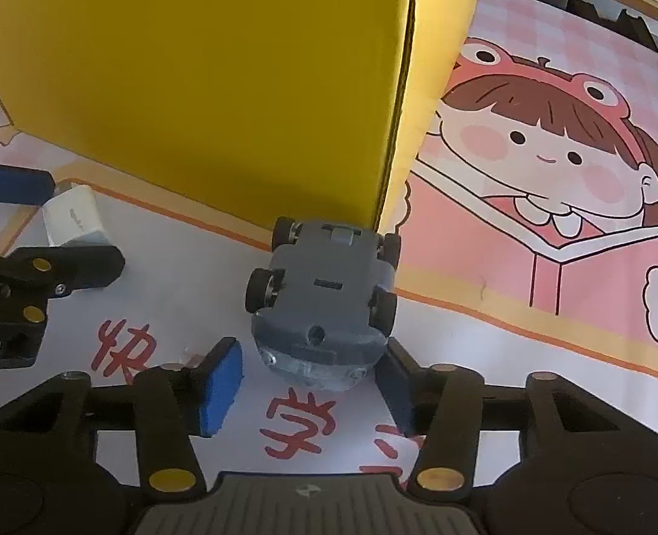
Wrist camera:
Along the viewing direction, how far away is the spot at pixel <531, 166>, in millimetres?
approximately 225mm
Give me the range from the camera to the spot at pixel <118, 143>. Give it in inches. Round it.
approximately 7in
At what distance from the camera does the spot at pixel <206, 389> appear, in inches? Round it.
approximately 4in
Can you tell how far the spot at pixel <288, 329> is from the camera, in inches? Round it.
approximately 4in
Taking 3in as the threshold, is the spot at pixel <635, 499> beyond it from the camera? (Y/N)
N
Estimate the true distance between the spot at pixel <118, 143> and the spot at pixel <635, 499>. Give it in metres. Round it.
approximately 0.22m
